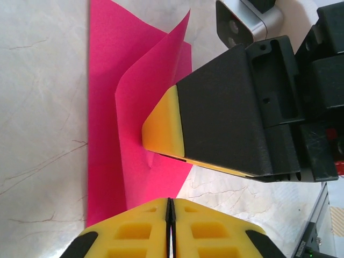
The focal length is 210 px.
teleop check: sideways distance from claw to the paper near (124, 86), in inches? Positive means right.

-1.1

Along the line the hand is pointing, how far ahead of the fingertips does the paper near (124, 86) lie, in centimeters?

6.0

